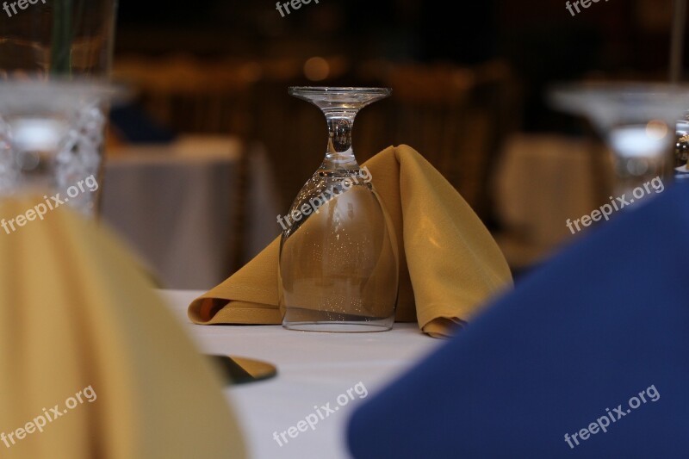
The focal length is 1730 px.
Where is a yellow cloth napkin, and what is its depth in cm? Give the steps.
Position in the image: (424, 245)
Edge pixels: (191, 305), (488, 232)
Span in the image = √((488 − 191)² + (305 − 232)²) = 306 px
True span ≈ 21.4 cm
Depth = focal length × true span / span in the image = 1730 × 21.4 / 306 = 121.0 cm
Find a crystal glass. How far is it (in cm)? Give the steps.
Position in the image: (338, 233)
Edge pixels: (338, 330), (339, 89)
Span in the image = √((339 − 338)² + (330 − 89)²) = 241 px
True span ≈ 16.5 cm
Depth = focal length × true span / span in the image = 1730 × 16.5 / 241 = 118.4 cm
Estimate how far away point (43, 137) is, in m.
0.893
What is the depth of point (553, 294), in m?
0.817
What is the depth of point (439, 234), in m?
1.186
